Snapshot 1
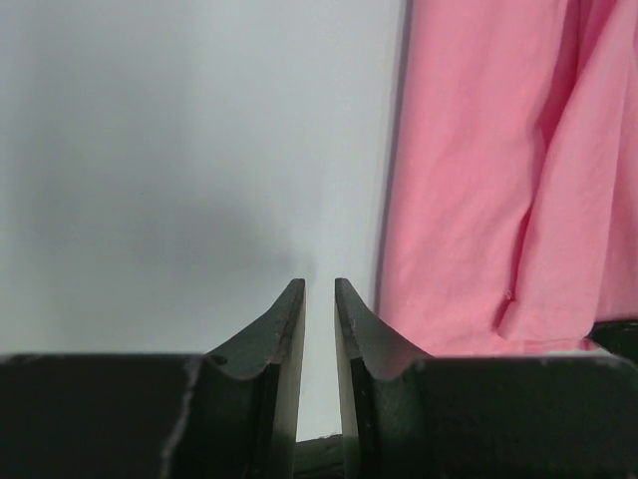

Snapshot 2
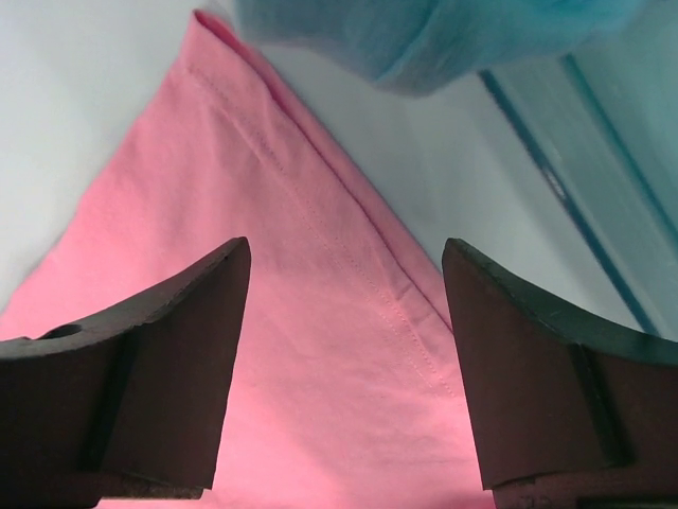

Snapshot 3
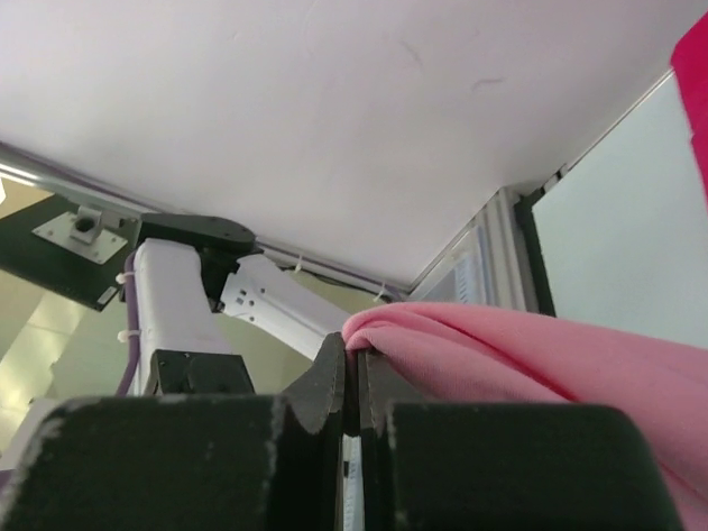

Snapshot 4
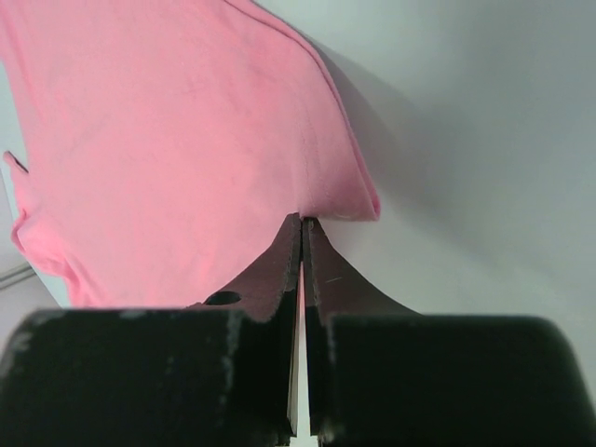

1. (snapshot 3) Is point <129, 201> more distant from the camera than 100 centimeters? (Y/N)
N
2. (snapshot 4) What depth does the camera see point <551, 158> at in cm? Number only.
15.6
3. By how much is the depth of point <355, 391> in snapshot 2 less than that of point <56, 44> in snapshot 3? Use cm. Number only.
28.5
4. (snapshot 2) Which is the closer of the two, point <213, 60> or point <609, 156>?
point <609, 156>
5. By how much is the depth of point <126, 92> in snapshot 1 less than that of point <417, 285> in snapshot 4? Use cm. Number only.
7.9
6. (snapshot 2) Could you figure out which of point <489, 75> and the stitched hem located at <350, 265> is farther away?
stitched hem located at <350, 265>
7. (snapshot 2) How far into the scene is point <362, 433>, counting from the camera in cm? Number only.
21.3
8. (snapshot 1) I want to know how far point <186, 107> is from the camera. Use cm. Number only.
14.3
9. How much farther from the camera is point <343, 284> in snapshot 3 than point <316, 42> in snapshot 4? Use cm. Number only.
55.0
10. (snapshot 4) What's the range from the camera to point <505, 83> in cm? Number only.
15.9
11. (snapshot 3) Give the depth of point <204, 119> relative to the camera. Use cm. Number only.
56.1
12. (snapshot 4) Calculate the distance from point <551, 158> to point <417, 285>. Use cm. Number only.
9.7
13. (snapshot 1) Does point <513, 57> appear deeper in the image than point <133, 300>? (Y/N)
Y
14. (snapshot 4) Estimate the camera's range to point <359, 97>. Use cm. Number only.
20.2
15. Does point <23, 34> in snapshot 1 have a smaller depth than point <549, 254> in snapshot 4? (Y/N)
Y
